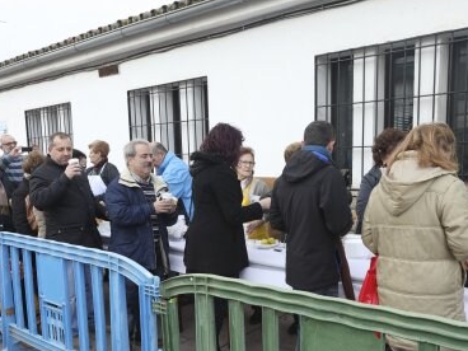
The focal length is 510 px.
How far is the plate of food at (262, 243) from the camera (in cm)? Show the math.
Edge pixels: (253, 245), (278, 242)
True size ≈ 18.6 cm
Size in the image = √((278 - 253)² + (245 - 242)²) = 25 px
Depth = focal length × true size / size in the image = 510 × 18.6 / 25 = 379.4 cm
